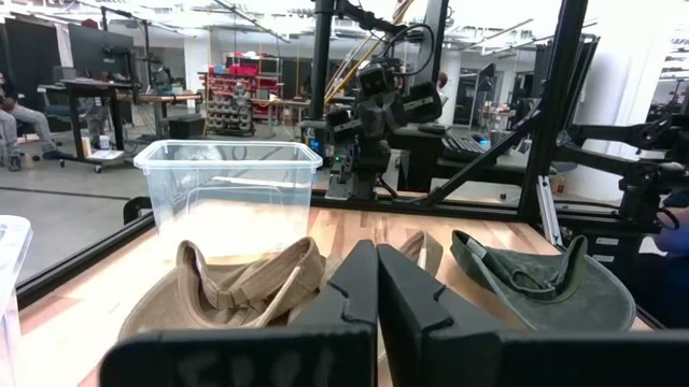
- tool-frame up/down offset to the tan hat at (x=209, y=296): Down: 17.0 cm.
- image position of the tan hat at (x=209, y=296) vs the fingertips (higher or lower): Lower.
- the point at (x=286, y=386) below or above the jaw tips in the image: Below.
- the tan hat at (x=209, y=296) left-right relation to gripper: Left.
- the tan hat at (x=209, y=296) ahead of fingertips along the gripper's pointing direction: 21.4 cm.
